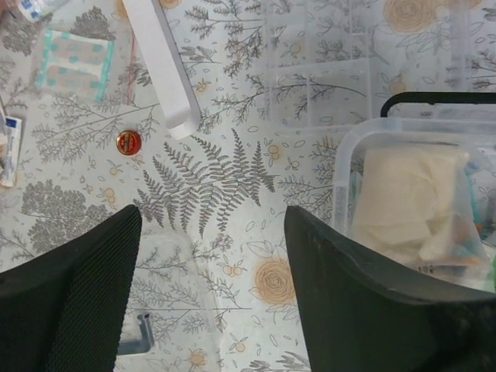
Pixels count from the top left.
the handle at (430,98) lateral offset from the fingertips ... Right by 14 centimetres.
lens-to-handle at (430,98) distance ... 25 centimetres.
